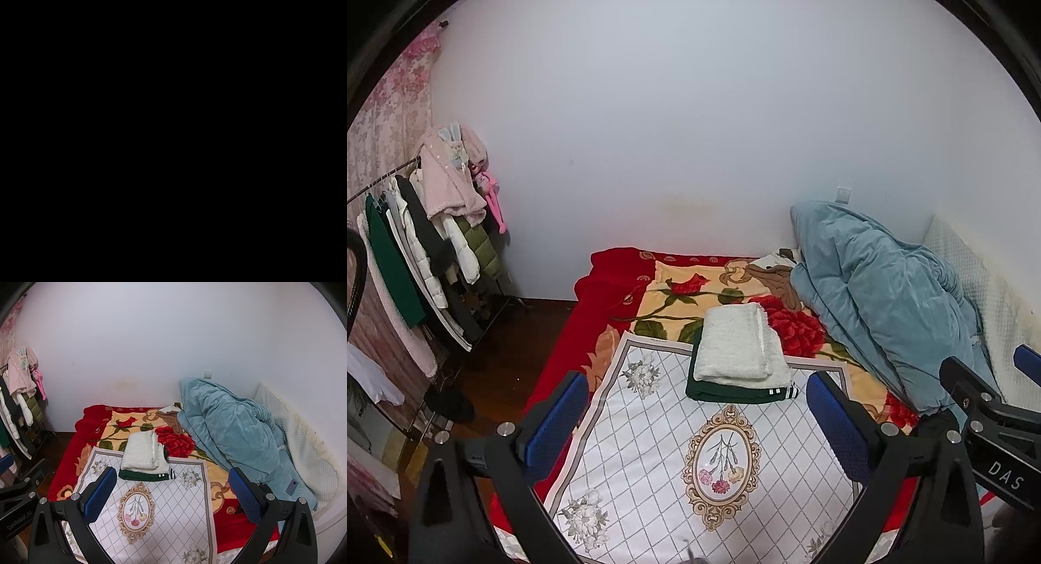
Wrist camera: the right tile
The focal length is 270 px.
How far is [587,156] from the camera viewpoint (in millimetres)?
1059

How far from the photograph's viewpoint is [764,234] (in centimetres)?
124.5

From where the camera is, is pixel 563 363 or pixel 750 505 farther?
pixel 563 363

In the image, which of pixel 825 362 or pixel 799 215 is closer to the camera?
pixel 825 362

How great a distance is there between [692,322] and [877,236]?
0.736 metres

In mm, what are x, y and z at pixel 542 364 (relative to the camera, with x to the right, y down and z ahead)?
(-845, 384, 1238)

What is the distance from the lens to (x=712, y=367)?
685 mm

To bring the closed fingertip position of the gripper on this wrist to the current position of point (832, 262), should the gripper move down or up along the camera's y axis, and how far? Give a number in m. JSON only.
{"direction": "up", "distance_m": 0.155}

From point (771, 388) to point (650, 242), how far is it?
0.940 metres

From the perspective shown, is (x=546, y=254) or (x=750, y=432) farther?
(x=546, y=254)

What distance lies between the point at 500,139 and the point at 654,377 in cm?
145.4

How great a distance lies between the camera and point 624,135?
0.998 metres

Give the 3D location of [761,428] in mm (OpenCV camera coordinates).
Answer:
(176, 369, 653)

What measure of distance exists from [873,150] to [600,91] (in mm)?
1258

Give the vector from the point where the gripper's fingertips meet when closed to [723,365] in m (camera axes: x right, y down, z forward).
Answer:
(0.067, 0.154, 0.551)

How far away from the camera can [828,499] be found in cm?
46.1

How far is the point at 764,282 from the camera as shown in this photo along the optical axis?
116.2cm

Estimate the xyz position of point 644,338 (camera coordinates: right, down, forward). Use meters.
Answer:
(-0.186, 0.154, 0.920)

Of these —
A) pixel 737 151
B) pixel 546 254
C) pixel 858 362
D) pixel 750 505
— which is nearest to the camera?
pixel 750 505

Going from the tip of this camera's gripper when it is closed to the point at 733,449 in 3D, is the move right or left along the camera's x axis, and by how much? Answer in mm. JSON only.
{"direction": "right", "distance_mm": 94}

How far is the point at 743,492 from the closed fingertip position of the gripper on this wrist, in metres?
0.596

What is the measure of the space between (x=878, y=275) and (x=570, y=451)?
1.042m

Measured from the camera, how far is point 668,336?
3.052 feet

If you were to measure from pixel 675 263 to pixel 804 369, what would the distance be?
778mm

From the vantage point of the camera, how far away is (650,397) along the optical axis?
73.6 centimetres

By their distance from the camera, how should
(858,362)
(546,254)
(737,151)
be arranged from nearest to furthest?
(858,362)
(737,151)
(546,254)

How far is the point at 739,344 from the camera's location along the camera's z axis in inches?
28.43
